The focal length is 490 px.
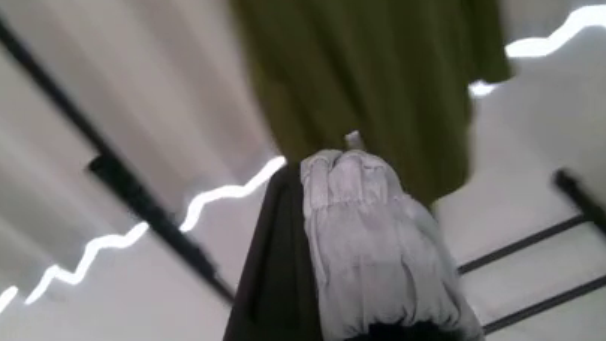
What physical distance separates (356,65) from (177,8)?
0.74 meters

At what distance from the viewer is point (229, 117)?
4.228 feet

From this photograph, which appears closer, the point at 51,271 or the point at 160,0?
the point at 160,0

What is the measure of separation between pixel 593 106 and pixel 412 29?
37.48 inches

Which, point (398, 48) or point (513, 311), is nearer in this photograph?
point (398, 48)

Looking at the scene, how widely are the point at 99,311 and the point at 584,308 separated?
1.20 m

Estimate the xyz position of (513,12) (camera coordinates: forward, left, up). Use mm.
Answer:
(1346, -558, 421)

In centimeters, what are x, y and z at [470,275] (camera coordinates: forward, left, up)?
(107.5, -36.2, -23.1)

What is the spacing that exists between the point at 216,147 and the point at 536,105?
2.810 feet

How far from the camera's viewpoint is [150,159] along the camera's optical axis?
1.29 meters

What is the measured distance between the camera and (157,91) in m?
1.18

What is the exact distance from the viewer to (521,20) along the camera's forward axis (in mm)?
1370

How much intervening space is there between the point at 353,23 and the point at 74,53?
2.740 ft

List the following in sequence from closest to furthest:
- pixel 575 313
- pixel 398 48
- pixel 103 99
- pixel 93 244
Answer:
pixel 398 48, pixel 575 313, pixel 103 99, pixel 93 244

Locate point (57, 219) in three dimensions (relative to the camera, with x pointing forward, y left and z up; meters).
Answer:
(1.340, 0.710, -0.140)

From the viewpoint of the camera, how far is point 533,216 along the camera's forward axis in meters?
1.12

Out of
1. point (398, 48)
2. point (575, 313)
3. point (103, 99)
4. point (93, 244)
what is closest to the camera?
point (398, 48)

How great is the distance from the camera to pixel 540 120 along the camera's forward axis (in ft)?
4.20

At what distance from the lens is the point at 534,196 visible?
45.12 inches

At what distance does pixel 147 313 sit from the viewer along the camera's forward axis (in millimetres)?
1280

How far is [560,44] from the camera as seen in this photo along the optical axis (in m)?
1.42

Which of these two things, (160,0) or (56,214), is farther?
(56,214)

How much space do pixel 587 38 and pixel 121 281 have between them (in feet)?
4.90
